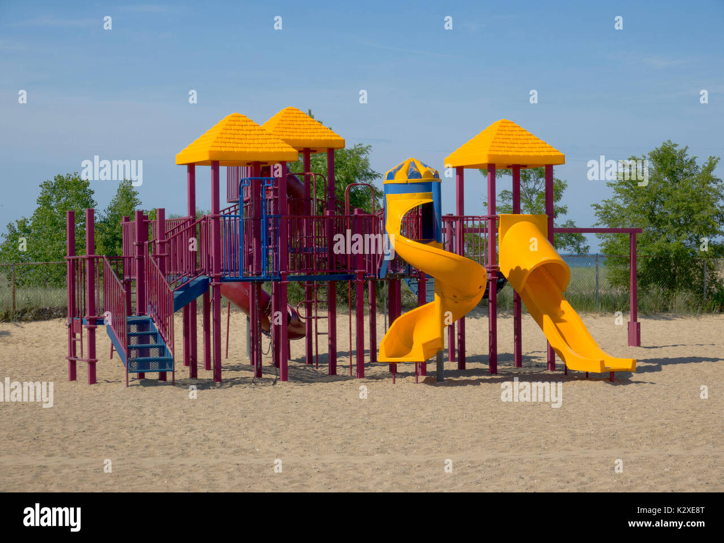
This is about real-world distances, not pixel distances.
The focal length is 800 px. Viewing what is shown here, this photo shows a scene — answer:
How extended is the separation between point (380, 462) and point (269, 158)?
7284 mm

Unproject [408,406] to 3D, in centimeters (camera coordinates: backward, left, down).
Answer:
(-1207, -70, 203)

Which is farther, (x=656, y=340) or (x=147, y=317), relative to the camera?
(x=656, y=340)

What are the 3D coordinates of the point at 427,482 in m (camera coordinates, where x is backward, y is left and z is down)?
(-8.06, -0.66, 2.11)

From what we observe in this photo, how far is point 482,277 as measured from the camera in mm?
13987

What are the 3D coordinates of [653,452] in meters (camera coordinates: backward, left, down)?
(-9.24, -3.36, 2.09)

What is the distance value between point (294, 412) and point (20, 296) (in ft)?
54.3

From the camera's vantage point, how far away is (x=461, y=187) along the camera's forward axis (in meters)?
16.4

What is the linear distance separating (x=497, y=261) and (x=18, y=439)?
9.13 metres

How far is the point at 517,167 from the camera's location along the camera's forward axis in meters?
16.0

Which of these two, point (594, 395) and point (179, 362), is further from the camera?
point (179, 362)

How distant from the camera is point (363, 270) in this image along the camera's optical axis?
48.0 ft

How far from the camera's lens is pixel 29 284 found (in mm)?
31892

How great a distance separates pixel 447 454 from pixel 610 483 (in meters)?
1.96

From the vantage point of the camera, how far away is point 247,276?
47.6ft

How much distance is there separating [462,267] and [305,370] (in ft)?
14.4

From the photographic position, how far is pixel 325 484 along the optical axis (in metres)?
8.05

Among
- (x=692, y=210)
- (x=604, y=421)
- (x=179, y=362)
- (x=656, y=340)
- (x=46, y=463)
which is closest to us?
(x=46, y=463)

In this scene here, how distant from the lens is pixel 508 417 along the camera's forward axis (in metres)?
11.3

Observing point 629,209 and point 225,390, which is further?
point 629,209

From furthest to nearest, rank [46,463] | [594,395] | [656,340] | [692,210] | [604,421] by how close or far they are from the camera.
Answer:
[692,210]
[656,340]
[594,395]
[604,421]
[46,463]

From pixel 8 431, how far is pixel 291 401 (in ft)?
13.3

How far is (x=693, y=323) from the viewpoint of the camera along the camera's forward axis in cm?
2596
